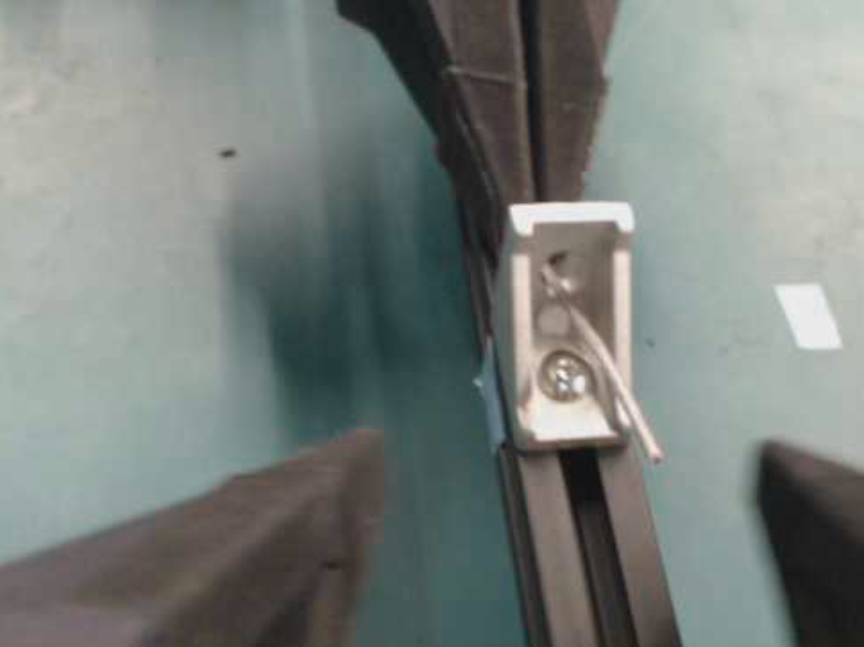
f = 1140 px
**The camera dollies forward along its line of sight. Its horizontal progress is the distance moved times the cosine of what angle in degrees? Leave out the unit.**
51

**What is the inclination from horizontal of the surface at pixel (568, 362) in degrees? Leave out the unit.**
12

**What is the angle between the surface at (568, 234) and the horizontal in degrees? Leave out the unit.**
87

